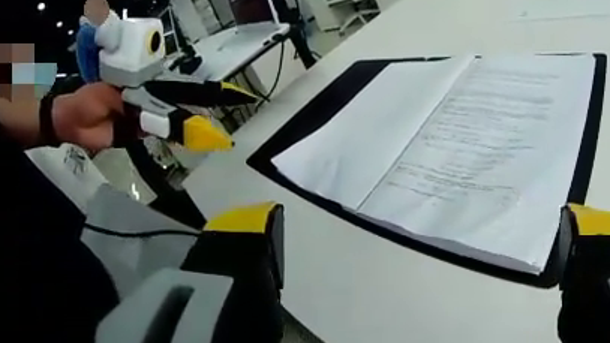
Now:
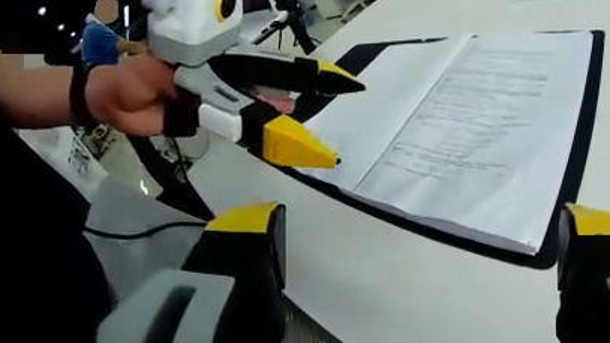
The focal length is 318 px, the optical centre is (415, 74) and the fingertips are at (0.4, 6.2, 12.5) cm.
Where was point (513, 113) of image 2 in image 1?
[519, 135]
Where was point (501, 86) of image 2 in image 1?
[506, 108]
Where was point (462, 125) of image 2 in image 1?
[467, 146]
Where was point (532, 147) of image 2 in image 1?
[537, 170]
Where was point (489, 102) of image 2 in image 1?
[494, 124]
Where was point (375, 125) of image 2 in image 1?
[378, 144]
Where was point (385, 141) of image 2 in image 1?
[389, 161]
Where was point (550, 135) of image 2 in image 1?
[554, 158]
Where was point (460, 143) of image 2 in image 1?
[465, 164]
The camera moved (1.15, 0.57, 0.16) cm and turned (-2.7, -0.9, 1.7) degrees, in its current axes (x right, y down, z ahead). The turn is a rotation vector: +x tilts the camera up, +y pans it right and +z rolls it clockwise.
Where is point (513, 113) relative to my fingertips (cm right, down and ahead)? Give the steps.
Match in image 1: (519, 135)
Lens distortion: too large to triangulate
Estimated depth ≈ 30.8 cm
Right of the camera ≈ 9.8 cm
Down from the camera ≈ 3.9 cm
From the fingertips = (right, down, depth) - fingertips = (9.8, 3.9, 30.8) - (0.4, 6.2, 12.5) = (9.4, -2.3, 18.3) cm
Between the fingers? no
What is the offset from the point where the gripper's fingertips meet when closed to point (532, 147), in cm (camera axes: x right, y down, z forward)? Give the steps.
Match in image 1: (537, 170)
Lens distortion: too large to triangulate
Estimated depth ≈ 25.9 cm
Right of the camera ≈ 10.2 cm
Down from the camera ≈ 6.4 cm
From the fingertips = (right, down, depth) - fingertips = (10.2, 6.4, 25.9) - (0.4, 6.2, 12.5) = (9.8, 0.2, 13.4) cm
Between the fingers? no
